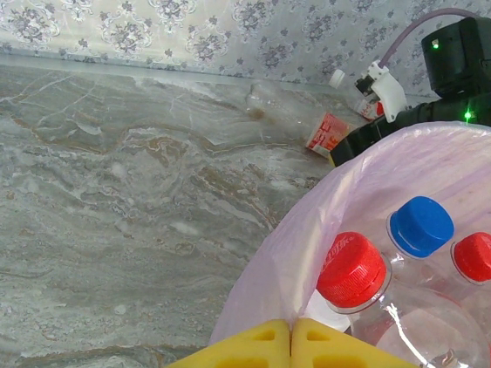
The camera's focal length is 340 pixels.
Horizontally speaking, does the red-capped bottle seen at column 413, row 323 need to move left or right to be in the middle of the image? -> left
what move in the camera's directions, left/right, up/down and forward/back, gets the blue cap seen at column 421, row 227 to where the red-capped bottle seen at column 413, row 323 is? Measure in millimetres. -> left by 12, then down by 43, then back by 22
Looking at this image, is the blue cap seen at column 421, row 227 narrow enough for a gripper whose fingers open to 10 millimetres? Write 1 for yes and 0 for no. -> 0
